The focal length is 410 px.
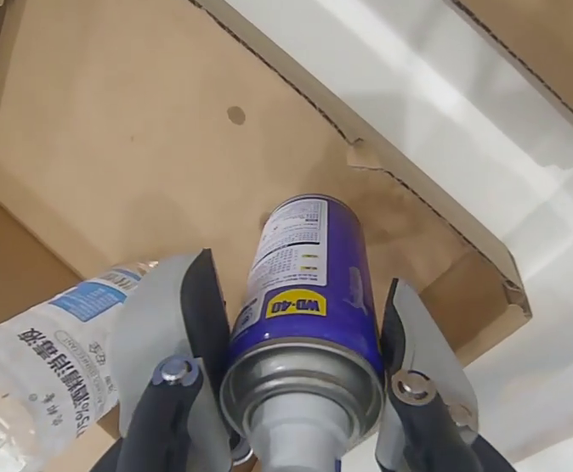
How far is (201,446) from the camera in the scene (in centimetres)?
8.9

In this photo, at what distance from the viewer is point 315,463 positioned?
8.7 centimetres

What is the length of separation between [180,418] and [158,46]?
0.634 ft

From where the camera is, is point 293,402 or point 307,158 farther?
point 307,158

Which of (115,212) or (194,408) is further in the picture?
(115,212)

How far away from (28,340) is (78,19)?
17.0cm

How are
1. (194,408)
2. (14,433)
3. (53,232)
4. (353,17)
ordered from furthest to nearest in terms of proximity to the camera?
1. (53,232)
2. (353,17)
3. (14,433)
4. (194,408)

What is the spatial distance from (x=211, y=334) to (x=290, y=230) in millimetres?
48

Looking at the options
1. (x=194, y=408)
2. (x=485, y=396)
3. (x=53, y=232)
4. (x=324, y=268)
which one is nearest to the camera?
(x=194, y=408)

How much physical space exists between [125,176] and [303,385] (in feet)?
0.638

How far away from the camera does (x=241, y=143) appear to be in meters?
0.215

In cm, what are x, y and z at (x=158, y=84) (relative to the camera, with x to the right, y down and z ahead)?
(-6.7, -7.9, 22.2)

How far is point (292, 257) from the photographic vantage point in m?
0.129

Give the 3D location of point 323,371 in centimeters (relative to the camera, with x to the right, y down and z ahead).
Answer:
(0.9, 3.3, 9.8)

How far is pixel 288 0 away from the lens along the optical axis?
18.9cm

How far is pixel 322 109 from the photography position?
0.138m

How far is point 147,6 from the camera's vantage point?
8.36 inches

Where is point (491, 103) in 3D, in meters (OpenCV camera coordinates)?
(0.085, -0.055, 0.170)

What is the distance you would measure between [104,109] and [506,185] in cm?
21.4

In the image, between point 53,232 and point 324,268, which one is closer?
point 324,268

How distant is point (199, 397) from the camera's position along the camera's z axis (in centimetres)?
9.0

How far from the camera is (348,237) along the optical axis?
0.145 m

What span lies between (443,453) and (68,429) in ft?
0.543
